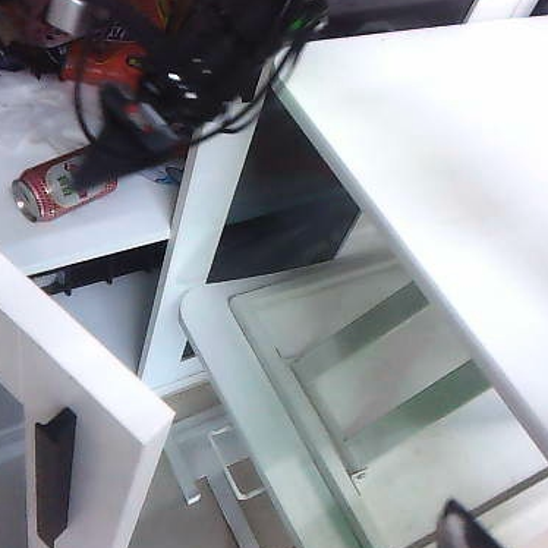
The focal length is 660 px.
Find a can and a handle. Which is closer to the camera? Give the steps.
Can: pixel (46, 192), depth ≈ 75.2 cm
Handle: pixel (56, 434), depth ≈ 26.3 cm
Comparison: 26.3 < 75.2
Answer: handle
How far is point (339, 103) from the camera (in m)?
0.59
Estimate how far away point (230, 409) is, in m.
0.82
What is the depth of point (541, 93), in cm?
67.4
